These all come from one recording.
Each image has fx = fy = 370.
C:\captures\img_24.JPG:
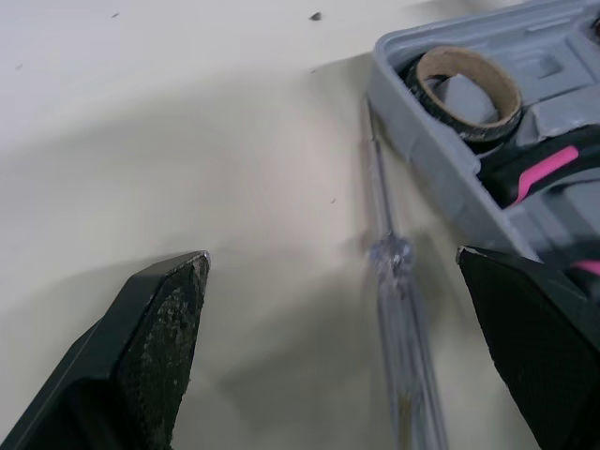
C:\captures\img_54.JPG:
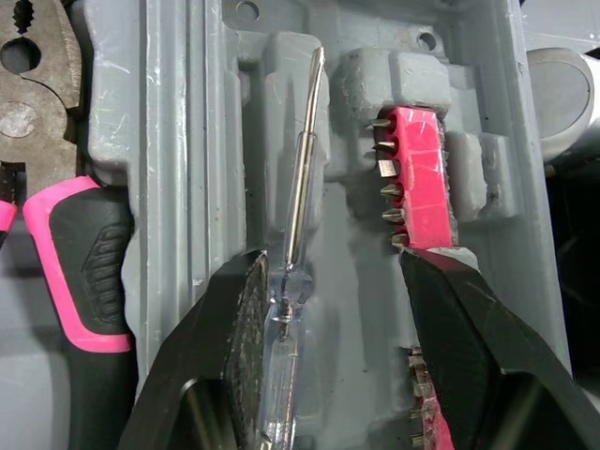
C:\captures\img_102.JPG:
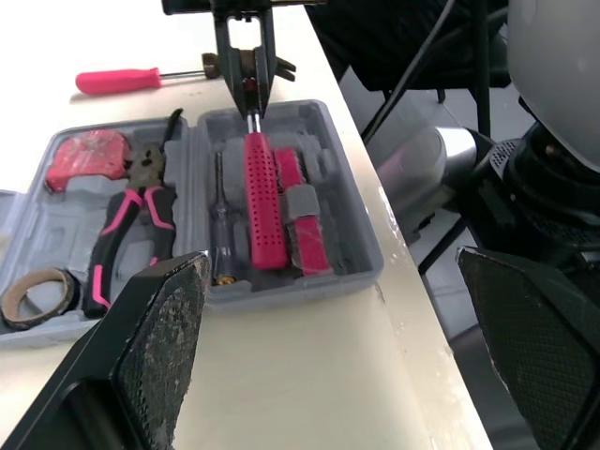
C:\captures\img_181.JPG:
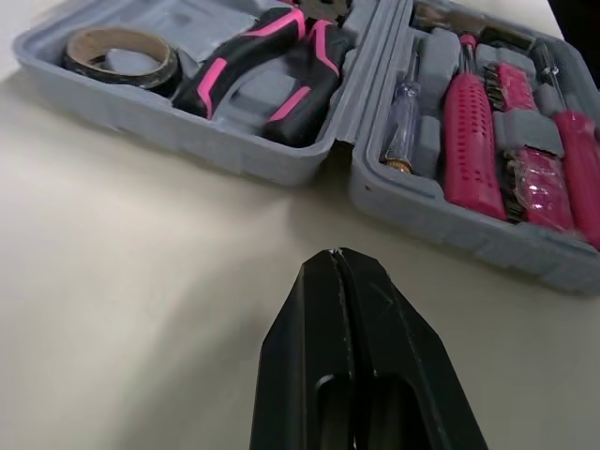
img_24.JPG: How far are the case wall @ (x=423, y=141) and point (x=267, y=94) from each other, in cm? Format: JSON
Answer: {"value_cm": 6}
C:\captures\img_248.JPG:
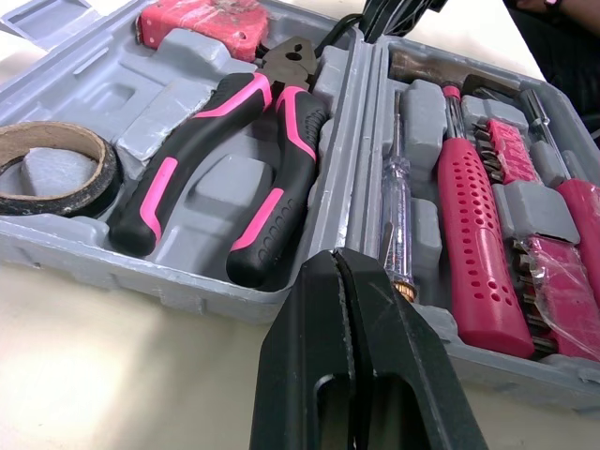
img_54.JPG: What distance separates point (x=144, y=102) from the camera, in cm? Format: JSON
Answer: {"value_cm": 9}
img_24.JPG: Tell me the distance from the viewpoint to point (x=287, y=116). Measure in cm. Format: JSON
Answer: {"value_cm": 13}
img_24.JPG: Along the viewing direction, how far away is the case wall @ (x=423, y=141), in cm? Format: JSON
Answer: {"value_cm": 11}
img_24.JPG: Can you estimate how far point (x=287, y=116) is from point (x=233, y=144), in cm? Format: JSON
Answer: {"value_cm": 2}
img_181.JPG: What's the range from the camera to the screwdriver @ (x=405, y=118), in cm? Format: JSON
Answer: {"value_cm": 15}
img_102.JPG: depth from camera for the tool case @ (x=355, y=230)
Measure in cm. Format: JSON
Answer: {"value_cm": 25}
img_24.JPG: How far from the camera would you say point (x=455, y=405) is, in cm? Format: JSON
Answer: {"value_cm": 9}
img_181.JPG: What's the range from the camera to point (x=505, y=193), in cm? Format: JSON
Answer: {"value_cm": 14}
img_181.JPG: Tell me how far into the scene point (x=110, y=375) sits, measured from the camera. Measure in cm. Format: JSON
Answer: {"value_cm": 9}
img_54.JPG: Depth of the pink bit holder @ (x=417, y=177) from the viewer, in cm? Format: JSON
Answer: {"value_cm": 11}
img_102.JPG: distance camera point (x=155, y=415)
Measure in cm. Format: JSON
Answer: {"value_cm": 7}
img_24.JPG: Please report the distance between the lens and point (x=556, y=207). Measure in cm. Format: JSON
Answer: {"value_cm": 11}
